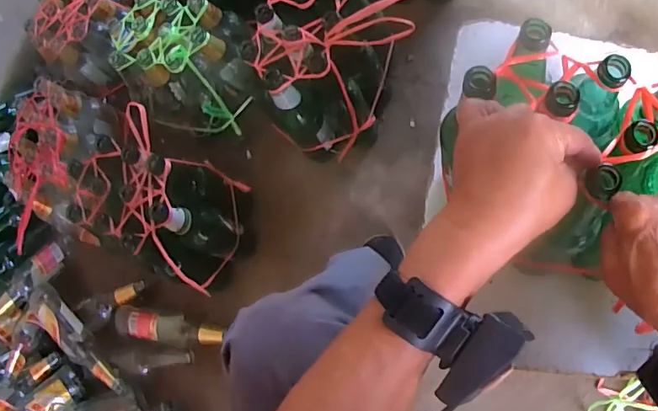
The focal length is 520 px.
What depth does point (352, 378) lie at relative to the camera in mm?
300

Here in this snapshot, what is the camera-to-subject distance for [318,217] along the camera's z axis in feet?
2.979

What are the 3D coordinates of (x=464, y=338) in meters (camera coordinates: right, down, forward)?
(0.082, 0.084, 0.312)

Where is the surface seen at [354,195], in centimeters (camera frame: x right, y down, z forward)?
(4.5, -1.7, 89.9)

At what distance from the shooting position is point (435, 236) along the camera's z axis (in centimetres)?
33.3

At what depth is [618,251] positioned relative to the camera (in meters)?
0.292

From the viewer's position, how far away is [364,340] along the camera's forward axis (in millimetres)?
313

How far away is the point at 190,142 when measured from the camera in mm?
1038

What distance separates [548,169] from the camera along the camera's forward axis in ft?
1.014

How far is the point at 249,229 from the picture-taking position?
0.932 meters

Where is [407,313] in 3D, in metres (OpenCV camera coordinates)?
(0.046, 0.065, 0.309)

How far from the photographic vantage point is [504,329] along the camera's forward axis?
29.9 centimetres
